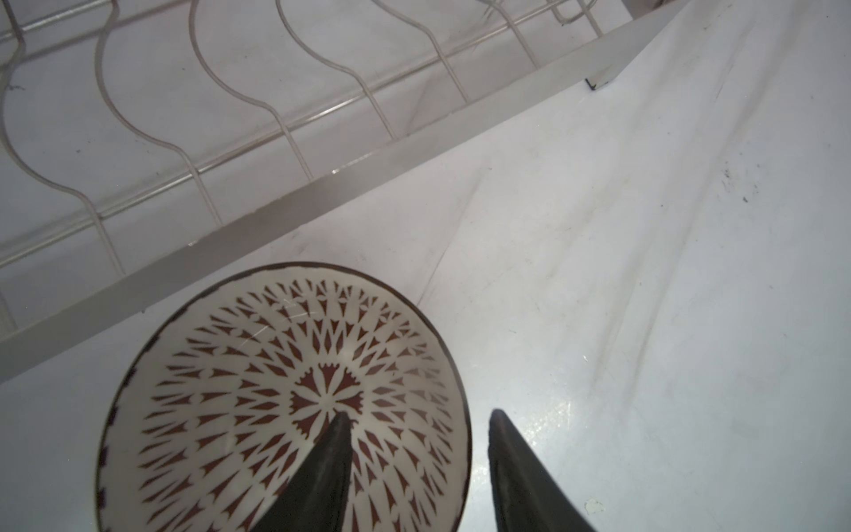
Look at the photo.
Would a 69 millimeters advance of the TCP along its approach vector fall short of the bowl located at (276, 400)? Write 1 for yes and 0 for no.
0
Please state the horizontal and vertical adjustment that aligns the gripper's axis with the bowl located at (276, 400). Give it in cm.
Move the gripper 6.5 centimeters to the left and 2.6 centimeters down.
